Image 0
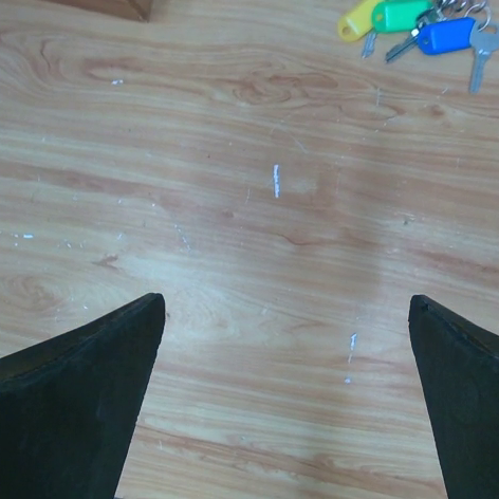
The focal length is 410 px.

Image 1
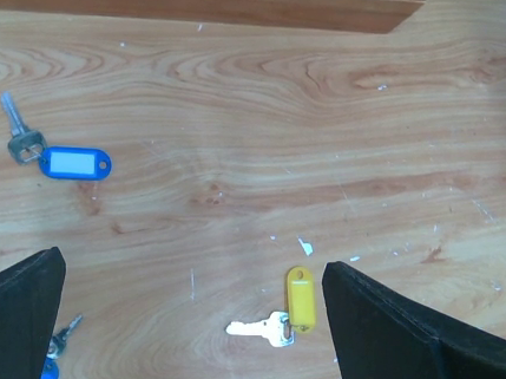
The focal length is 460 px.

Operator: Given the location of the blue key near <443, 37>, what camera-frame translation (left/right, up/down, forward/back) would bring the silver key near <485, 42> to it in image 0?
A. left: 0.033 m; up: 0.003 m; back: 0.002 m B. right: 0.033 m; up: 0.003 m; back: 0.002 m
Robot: A
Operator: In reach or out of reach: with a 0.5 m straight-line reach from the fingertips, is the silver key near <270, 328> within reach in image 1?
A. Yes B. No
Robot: A
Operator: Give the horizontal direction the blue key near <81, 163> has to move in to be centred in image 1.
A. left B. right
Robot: B
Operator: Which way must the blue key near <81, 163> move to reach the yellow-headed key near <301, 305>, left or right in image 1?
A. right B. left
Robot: A
